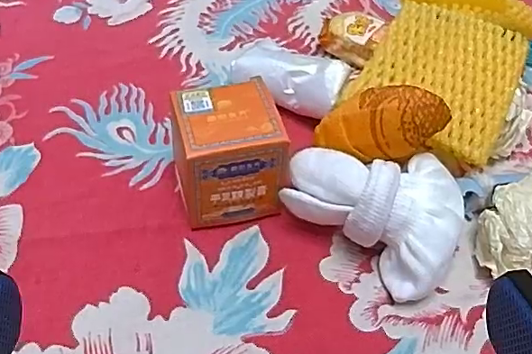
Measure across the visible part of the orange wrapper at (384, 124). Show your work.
Physical span ≈ 5.9 cm
Opposite edges: (317, 124), (447, 124)
Span in pixels = 447 − 317 = 130 px
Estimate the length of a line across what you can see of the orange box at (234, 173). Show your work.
Physical span ≈ 6.5 cm
Opposite edges: (222, 85), (242, 223)
Span in pixels = √((242 − 222)² + (223 − 85)²) = 139 px
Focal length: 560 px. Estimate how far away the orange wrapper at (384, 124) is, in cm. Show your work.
Depth = focal length × physical span / span in pixels = 560 × 5.9 / 130 = 25.4 cm
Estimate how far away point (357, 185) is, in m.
0.231
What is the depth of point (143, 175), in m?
0.280
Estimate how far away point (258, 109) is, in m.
0.245
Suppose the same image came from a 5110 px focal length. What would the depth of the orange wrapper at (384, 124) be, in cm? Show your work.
Depth = focal length × physical span / span in pixels = 5110 × 5.9 / 130 = 231.9 cm
